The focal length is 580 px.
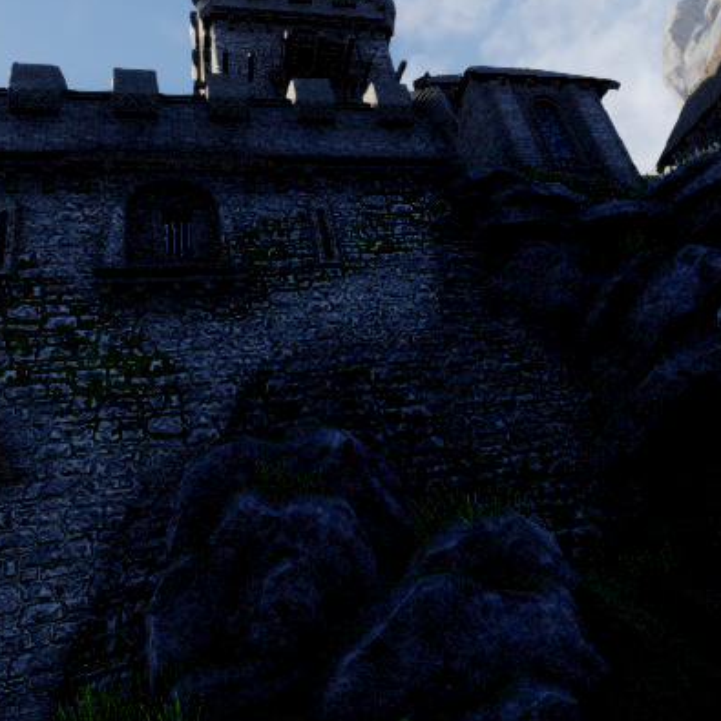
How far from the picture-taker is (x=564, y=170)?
22033 millimetres

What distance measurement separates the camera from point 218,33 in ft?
97.4

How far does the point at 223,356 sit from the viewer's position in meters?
16.2

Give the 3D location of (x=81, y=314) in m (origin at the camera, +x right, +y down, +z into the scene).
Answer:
(-7.61, -1.28, 15.80)

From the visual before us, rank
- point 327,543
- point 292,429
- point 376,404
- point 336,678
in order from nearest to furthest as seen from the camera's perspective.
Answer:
point 336,678 < point 327,543 < point 292,429 < point 376,404

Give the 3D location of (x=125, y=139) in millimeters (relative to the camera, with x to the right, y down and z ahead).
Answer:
(-7532, -7086, 18072)

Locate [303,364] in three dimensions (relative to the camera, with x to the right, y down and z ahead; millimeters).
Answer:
(-1582, 54, 16318)

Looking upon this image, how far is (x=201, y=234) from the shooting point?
18090 mm

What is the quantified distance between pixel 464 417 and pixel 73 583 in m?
10.2

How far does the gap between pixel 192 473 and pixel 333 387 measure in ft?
15.8

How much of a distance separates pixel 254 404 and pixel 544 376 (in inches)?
331

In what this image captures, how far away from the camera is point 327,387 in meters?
16.0

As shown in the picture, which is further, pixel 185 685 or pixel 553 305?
pixel 553 305

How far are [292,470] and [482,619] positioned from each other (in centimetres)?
478

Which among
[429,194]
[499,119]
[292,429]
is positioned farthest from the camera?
[499,119]

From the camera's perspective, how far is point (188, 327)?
1631 centimetres

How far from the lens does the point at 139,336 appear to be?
15.9 meters

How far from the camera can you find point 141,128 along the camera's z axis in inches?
725

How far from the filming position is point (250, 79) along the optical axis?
28.4 m

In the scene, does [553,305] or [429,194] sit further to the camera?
[429,194]

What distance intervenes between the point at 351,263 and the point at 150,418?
761 centimetres

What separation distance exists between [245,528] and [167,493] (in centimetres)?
392

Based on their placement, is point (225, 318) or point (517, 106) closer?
point (225, 318)
